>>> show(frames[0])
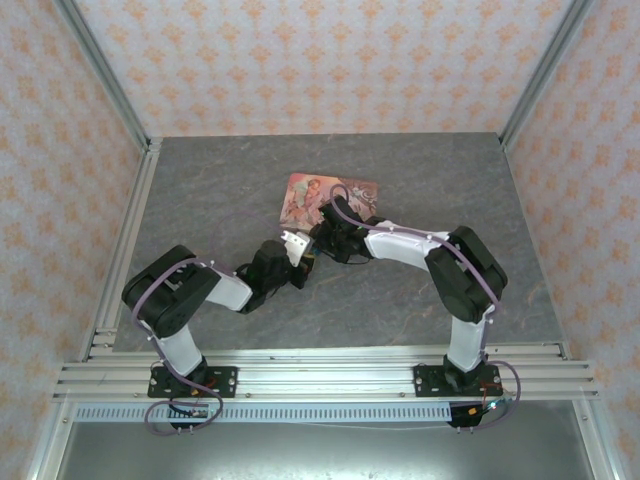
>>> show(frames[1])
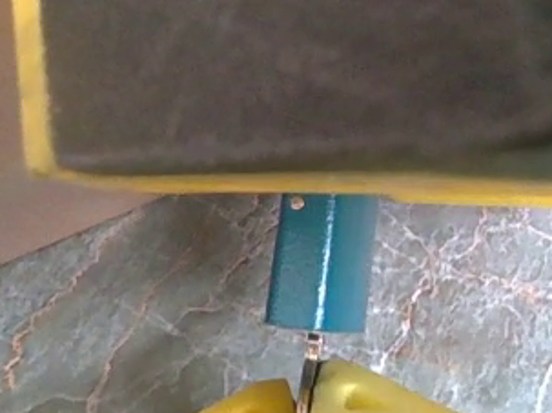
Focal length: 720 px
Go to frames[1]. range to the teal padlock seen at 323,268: 84 millimetres
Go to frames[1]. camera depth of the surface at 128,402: 119 millimetres
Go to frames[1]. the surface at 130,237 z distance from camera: 132 millimetres
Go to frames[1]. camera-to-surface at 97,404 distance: 118 millimetres
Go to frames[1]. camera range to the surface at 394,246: 138 millimetres
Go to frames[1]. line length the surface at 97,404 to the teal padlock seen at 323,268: 54 millimetres
